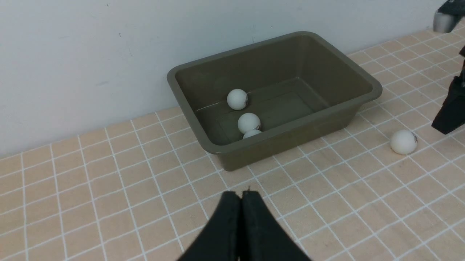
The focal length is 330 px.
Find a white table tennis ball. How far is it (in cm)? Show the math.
Position in the image: (404, 140)
Edge pixels: (399, 154), (407, 130)
Size in pixels = √((407 − 399)² + (154 − 130)²) = 25 px
True size ≈ 4.0 cm
Distance from the camera = focal length × true size / size in pixels = 330 × 4.0 / 25 = 52.8 cm
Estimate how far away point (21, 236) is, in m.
0.463
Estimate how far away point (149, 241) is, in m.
0.451
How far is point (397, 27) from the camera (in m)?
0.767
